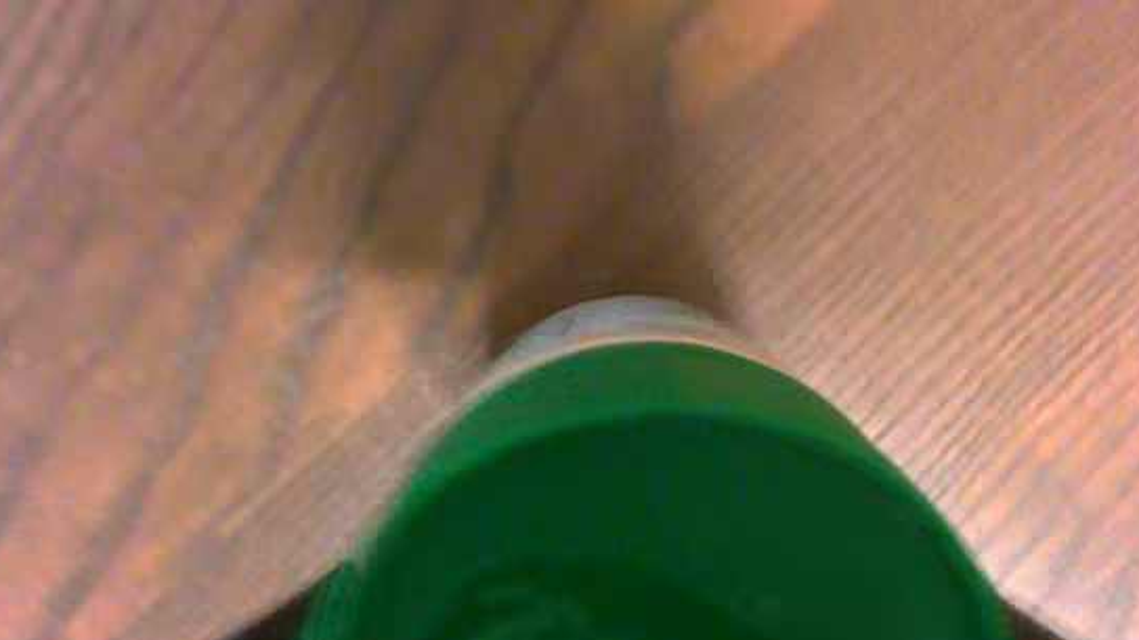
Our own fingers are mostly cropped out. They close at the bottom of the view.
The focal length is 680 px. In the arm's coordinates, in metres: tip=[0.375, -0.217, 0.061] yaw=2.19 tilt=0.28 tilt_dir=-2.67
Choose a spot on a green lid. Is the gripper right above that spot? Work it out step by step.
Green lid: at (592, 578)
Where the gripper would land: (628, 475)
Error right in the picture ≈ -0.005 m
Error up in the picture ≈ 0.019 m (as if seen from straight overhead; perspective puts the point's pixel below the landing spot)
Picture right, in the arm's axes = (cos(yaw), sin(yaw)) = (cos(2.19), sin(2.19)) = (-0.580, 0.814)
Picture up, in the arm's axes = (-sin(yaw), cos(yaw)) = (-0.814, -0.580)
Move = error right * picture right + error up * picture up = -0.005 * (-0.580, 0.814) + 0.019 * (-0.814, -0.580) = (-0.013, -0.015) m
Target = tip + move = (0.375, -0.217) + (-0.013, -0.015) = (0.362, -0.232) m
Distance to move = sqrt((-0.013)^2 + (-0.015)^2) = 0.01985 m
Lined up (within 0.02 m)? 0.01985 < 0.02, so yes
